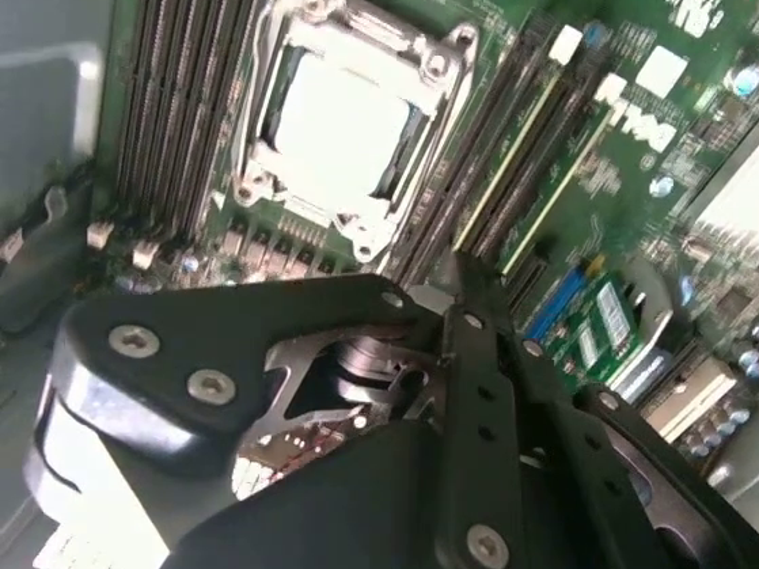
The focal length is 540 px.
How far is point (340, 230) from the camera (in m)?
0.23
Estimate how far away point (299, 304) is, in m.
0.10
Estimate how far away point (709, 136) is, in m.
0.20
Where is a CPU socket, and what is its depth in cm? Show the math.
Position in the image: (357, 98)
Edges: (248, 100), (442, 149)
Apparent span = sqrt((442 - 248)^2 + (149 - 100)^2) = 200 px
True span ≈ 7.6 cm
Distance = focal length * true span / apparent span = 540 * 7.6 / 200 = 20.5 cm
